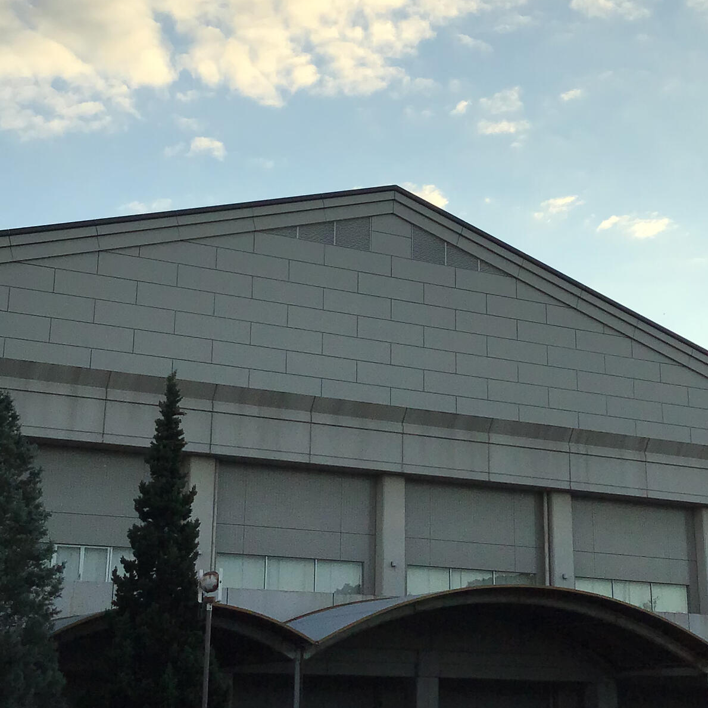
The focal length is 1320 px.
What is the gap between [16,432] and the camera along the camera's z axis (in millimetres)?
29010

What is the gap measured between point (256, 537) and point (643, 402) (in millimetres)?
14356

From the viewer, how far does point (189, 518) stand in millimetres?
33080

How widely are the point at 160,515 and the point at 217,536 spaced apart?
6.99m

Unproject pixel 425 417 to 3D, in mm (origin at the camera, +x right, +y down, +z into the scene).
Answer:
(2072, 1818, 38382)

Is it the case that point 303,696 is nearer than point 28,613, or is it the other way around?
point 28,613

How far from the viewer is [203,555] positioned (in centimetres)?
3492

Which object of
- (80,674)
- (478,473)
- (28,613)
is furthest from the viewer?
(478,473)

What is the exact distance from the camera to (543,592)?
33.0 m

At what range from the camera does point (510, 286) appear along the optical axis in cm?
4232

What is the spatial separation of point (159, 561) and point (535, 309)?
1812 cm

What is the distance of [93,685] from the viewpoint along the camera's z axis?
28149mm

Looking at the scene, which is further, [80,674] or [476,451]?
[476,451]

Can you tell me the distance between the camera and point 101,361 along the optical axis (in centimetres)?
3549

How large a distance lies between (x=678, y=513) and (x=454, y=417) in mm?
9089

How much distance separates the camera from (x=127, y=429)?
3486 cm

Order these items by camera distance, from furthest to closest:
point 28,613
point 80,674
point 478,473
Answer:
point 478,473, point 80,674, point 28,613

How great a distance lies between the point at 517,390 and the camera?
41.3 metres

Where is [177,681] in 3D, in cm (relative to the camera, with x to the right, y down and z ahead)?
(-355, 661, 2759)

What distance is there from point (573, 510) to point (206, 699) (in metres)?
17.0

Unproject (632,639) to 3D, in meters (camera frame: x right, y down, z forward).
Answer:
(7.31, 7.46, 34.98)

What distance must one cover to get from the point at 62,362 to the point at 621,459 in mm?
17370
